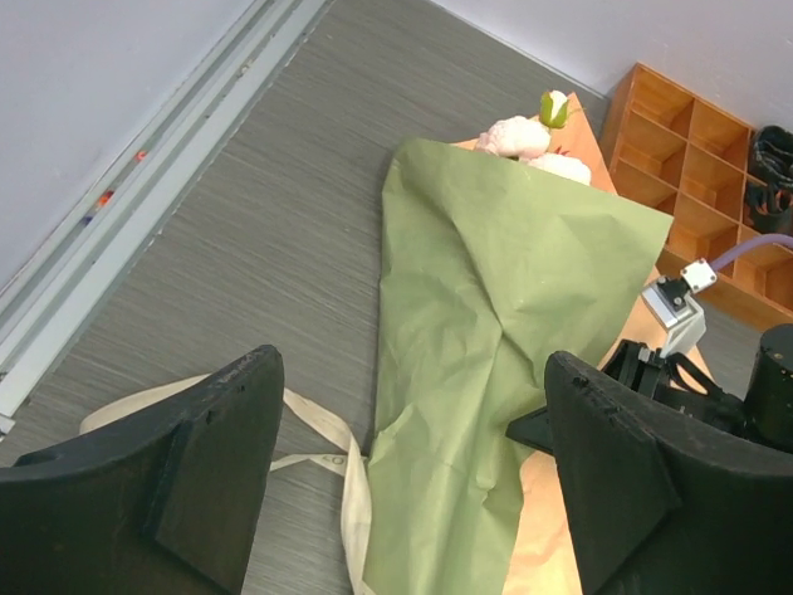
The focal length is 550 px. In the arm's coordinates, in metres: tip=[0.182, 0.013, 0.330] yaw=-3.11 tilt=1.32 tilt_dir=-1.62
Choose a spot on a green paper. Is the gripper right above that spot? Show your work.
Green paper: at (522, 252)
Going straight down, the gripper lands at: (294, 485)
Offset right in the picture ~ 0.139 m
Offset up in the picture ~ 0.157 m
Picture right, in the arm's axes = (cos(yaw), sin(yaw)) = (cos(-3.11), sin(-3.11)) = (-1.000, -0.032)
Picture up, in the arm's axes = (-sin(yaw), cos(yaw)) = (0.032, -1.000)
Move = offset right * picture right + offset up * picture up = 0.139 * (-1.000, -0.032) + 0.157 * (0.032, -1.000) = (-0.134, -0.161) m
Goal = tip + move = (0.182, 0.013) + (-0.134, -0.161) = (0.048, -0.148) m
Length of the move = sqrt((-0.134)**2 + (-0.161)**2) = 0.209 m
Lined up (within 0.02 m)? 0.209 >= 0.02, so no
